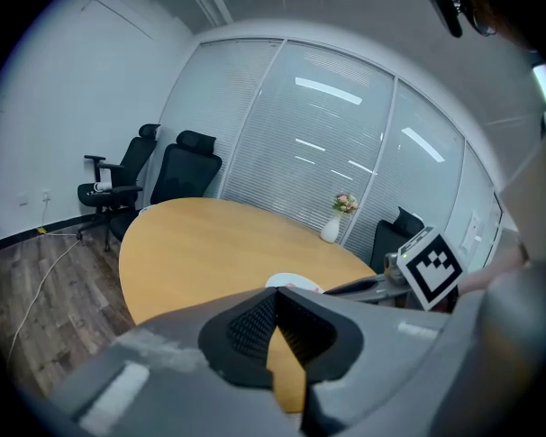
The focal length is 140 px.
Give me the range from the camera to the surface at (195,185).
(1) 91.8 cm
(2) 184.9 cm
1

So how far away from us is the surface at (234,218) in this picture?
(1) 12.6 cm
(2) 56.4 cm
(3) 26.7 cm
2

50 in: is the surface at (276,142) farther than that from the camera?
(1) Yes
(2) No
2

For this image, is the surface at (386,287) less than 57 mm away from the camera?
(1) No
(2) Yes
1

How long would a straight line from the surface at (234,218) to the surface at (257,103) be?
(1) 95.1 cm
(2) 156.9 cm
1

